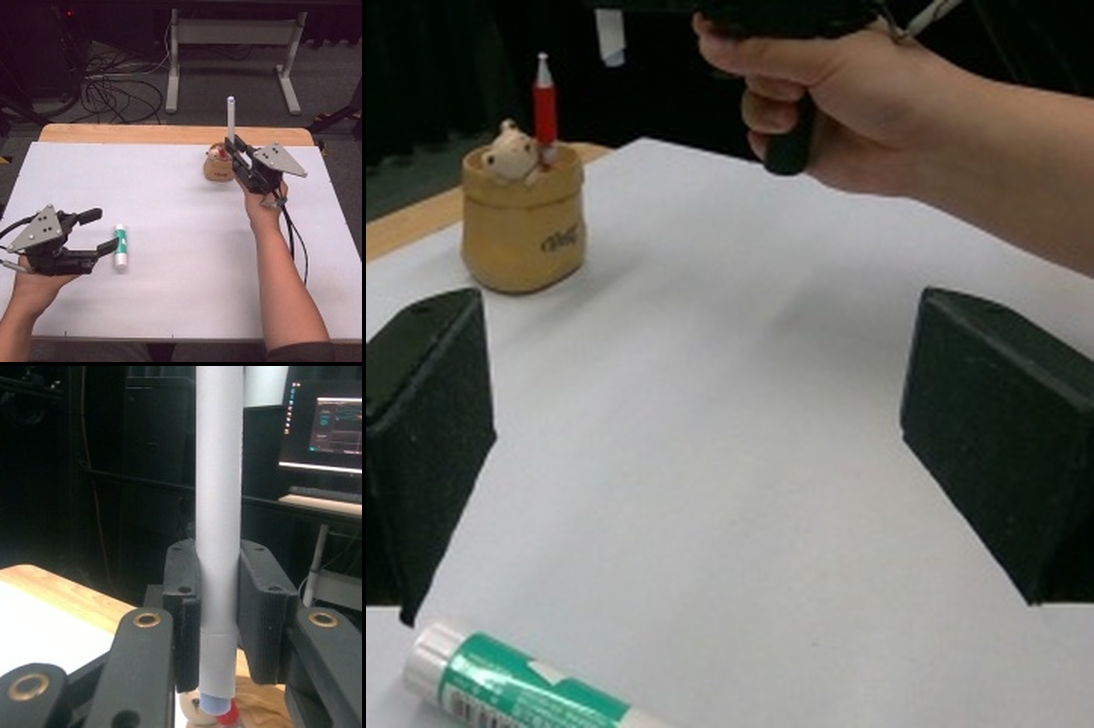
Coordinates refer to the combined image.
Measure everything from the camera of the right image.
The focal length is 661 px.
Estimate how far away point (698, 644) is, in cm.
23.4
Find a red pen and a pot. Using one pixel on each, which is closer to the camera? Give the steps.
Red pen: pixel (543, 98), depth ≈ 36.1 cm
Pot: pixel (525, 213), depth ≈ 39.8 cm
Compare the depths: 36.1 < 39.8
Closer: red pen
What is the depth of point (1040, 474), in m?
0.08
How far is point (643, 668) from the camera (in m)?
0.23
